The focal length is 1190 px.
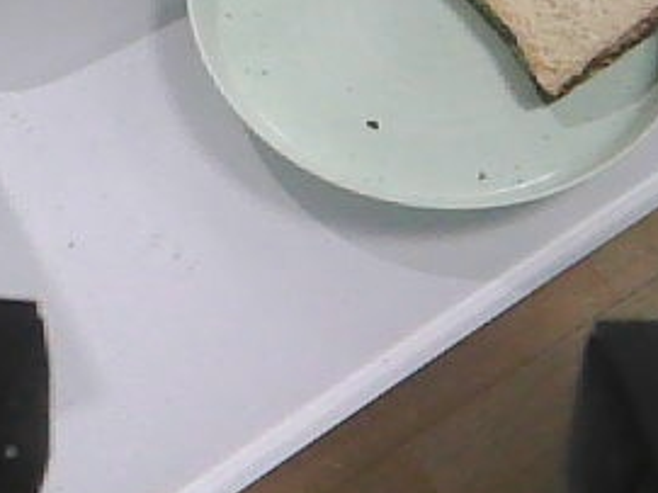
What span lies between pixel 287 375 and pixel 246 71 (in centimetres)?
11.1

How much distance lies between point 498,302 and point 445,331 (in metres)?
0.02

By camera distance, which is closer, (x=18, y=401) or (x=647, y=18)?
(x=18, y=401)

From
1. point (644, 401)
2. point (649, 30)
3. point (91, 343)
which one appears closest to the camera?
point (644, 401)

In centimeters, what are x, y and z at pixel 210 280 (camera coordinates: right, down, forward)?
(-4.0, 1.1, 40.6)

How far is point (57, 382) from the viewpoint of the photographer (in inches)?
15.45

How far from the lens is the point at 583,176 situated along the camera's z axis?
1.322ft

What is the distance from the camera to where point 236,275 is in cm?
40.7

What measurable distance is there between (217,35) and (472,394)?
0.83 m

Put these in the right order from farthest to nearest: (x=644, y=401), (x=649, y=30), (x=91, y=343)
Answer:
(x=649, y=30), (x=91, y=343), (x=644, y=401)

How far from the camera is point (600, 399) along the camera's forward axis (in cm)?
10.9

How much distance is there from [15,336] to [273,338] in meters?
0.29

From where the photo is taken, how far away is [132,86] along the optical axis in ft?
1.42

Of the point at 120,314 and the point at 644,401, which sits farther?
the point at 120,314

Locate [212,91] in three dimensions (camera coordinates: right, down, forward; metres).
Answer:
(-0.043, -0.057, 0.433)

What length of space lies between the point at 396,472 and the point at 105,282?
0.82 m

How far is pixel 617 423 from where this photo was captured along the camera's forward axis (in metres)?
0.10

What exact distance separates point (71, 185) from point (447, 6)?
0.509 ft

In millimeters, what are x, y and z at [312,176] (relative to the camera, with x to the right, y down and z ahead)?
(-6, -25, 421)

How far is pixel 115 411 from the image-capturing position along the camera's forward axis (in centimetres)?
39.0

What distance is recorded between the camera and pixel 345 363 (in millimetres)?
397

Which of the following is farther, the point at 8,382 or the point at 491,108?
the point at 491,108

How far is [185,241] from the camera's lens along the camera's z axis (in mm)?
411
